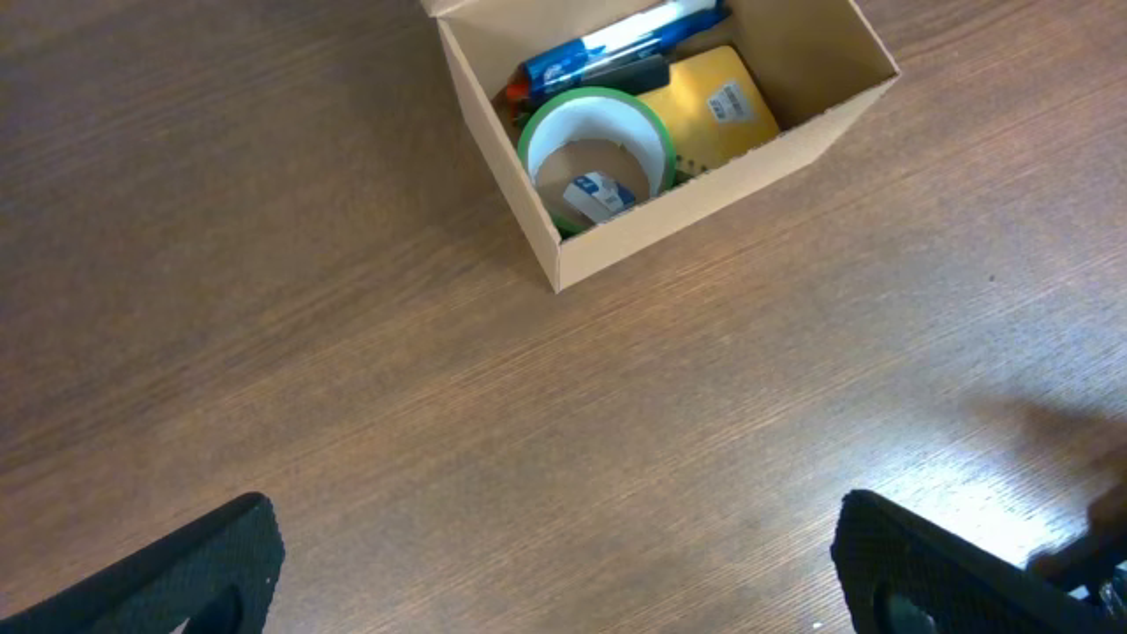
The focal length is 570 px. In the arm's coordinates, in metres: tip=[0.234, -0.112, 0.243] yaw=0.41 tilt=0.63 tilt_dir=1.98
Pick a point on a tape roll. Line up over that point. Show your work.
Tape roll: pixel (592, 113)
Going straight down, the gripper lands at: (559, 448)
Offset right in the image ≈ 0.017 m
Offset up in the image ≈ 0.200 m
Image right, in the arm's axes = (cos(yaw), sin(yaw)) = (cos(0.41), sin(0.41)) = (0.917, 0.399)
Image up, in the arm's axes = (-sin(yaw), cos(yaw)) = (-0.399, 0.917)
Move = offset right × image right + offset up × image up = 0.017 × (0.917, 0.399) + 0.200 × (-0.399, 0.917) = (-0.064, 0.190) m
New position = tip + move = (0.234, -0.112) + (-0.064, 0.190) = (0.170, 0.078) m
Length of the move = √((-0.064)² + 0.190²) = 0.200 m
Lined up before the move (within 0.02 m)? 0.200 ≥ 0.02, so no
